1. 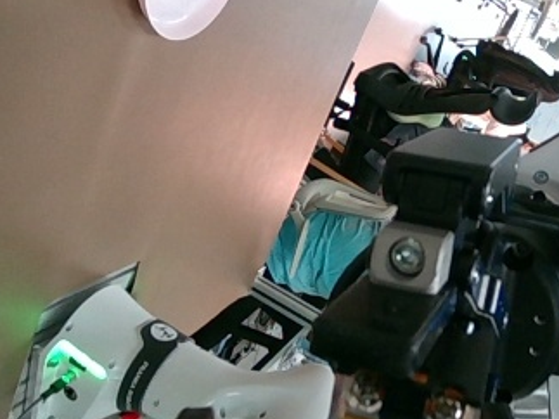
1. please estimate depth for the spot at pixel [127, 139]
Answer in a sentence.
From the look of it, the spot at pixel [127, 139] is 0.861 meters from the camera.
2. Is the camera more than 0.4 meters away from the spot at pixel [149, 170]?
yes
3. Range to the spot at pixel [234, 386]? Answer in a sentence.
Along the camera's viewing axis, the spot at pixel [234, 386] is 0.892 meters out.
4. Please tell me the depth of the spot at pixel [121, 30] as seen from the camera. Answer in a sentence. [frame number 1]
The spot at pixel [121, 30] sits 0.742 meters from the camera.
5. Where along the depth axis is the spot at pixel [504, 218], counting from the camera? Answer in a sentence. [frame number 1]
The range from the camera to the spot at pixel [504, 218] is 0.235 meters.
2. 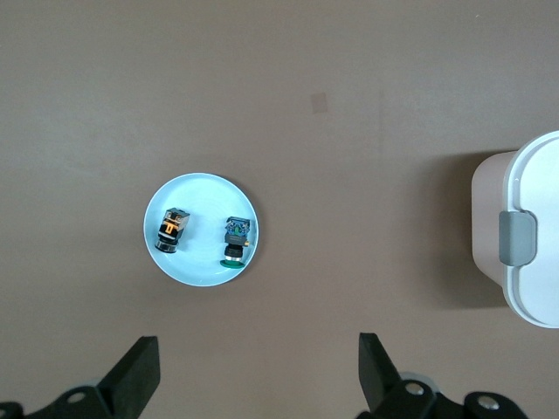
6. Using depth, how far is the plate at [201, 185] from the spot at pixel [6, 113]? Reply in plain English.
Straight-line distance, the plate at [201, 185] to the spot at pixel [6, 113]: 0.337 meters.
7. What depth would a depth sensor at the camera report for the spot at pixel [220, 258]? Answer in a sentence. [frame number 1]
The distance between the lens and the spot at pixel [220, 258] is 1.371 meters.
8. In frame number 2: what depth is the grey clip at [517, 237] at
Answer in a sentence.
Seen from the camera, the grey clip at [517, 237] lies at a depth of 0.384 meters.
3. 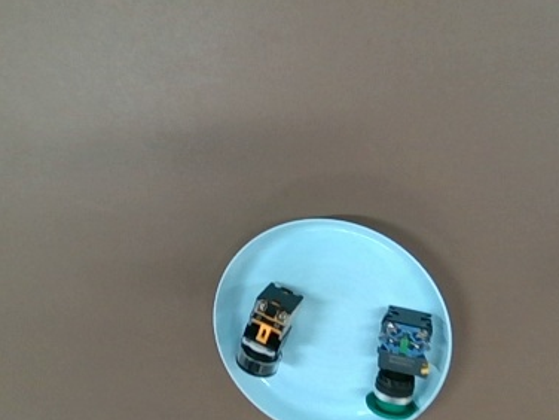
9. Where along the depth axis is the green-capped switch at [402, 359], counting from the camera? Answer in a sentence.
The distance from the camera to the green-capped switch at [402, 359] is 0.404 meters.
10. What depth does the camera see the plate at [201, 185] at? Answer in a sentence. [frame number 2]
The distance between the lens and the plate at [201, 185] is 0.544 meters.
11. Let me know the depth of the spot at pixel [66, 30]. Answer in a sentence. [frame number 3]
The range from the camera to the spot at pixel [66, 30] is 0.455 meters.
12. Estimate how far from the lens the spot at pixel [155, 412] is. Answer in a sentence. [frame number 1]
The spot at pixel [155, 412] is at a depth of 0.913 meters.
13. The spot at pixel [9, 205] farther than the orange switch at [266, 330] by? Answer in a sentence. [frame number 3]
Depth-wise, the spot at pixel [9, 205] exceeds the orange switch at [266, 330] by 0.088 meters.
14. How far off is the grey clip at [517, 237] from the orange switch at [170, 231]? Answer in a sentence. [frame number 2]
The real-world distance between the orange switch at [170, 231] and the grey clip at [517, 237] is approximately 0.462 meters.
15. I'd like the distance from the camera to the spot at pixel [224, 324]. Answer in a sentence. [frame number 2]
The camera sees the spot at pixel [224, 324] at a depth of 0.578 meters.
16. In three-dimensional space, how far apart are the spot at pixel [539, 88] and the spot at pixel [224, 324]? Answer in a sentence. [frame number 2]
The real-world distance between the spot at pixel [539, 88] and the spot at pixel [224, 324] is approximately 0.623 meters.
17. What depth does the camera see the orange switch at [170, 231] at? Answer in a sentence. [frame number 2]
The estimated depth of the orange switch at [170, 231] from the camera is 0.521 meters.
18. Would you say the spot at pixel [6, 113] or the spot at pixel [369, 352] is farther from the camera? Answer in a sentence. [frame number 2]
Of the spot at pixel [6, 113] and the spot at pixel [369, 352], the one with the larger depth is the spot at pixel [6, 113].
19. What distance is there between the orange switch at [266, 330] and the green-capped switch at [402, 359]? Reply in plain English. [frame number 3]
Straight-line distance, the orange switch at [266, 330] to the green-capped switch at [402, 359]: 0.101 meters.
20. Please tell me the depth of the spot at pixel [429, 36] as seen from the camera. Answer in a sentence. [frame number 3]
From the look of it, the spot at pixel [429, 36] is 0.378 meters from the camera.
